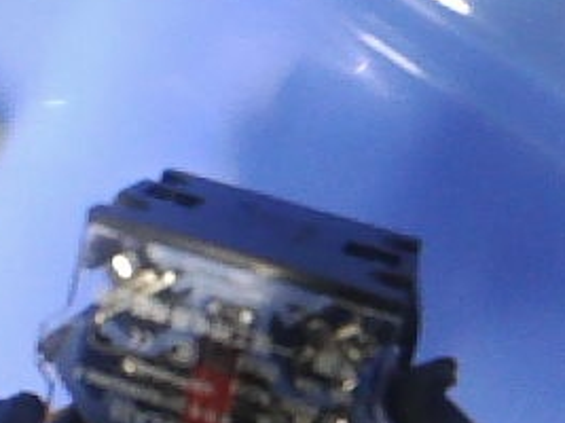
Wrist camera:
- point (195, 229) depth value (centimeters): 11.0
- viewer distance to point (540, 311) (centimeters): 17.6
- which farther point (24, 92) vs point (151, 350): point (24, 92)
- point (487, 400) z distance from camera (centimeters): 18.2
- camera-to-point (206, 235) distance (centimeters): 10.8
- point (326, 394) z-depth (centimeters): 10.4
